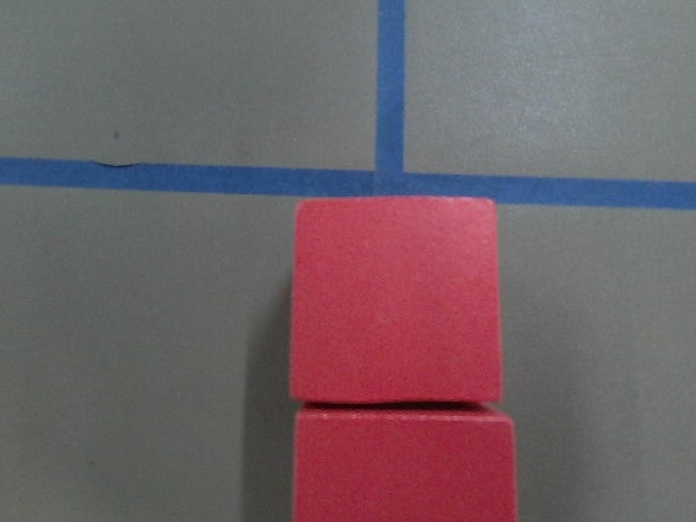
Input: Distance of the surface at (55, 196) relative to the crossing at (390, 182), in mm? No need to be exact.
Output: 117 mm
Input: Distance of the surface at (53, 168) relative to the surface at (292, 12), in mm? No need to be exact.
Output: 103 mm
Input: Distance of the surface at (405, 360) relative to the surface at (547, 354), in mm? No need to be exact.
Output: 72 mm
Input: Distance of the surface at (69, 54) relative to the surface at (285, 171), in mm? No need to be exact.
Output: 92 mm
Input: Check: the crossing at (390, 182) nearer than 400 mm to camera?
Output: Yes
